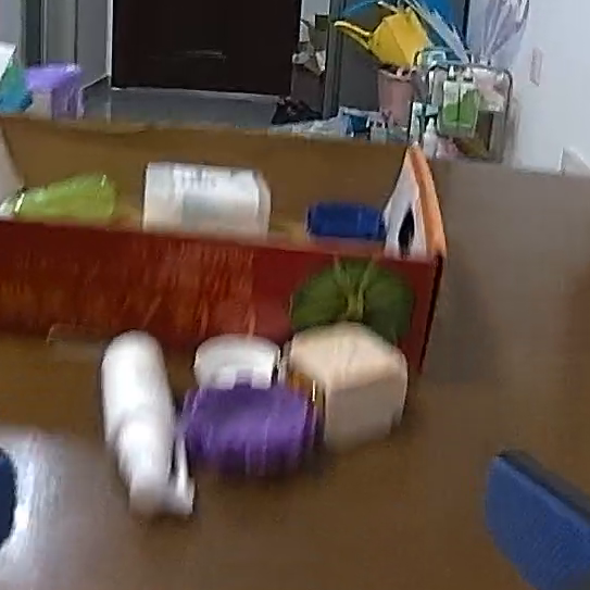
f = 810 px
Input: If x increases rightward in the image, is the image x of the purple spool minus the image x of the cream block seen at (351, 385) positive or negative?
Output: Negative.
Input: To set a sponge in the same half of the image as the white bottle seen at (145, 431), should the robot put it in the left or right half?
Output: Left.
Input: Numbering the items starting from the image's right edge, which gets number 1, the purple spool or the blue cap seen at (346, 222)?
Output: The blue cap.
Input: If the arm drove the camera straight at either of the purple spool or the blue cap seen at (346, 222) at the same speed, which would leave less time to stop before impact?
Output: The purple spool.
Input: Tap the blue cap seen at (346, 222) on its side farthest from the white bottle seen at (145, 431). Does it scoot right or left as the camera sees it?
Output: Left.
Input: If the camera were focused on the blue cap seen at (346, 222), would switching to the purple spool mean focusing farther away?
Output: No.
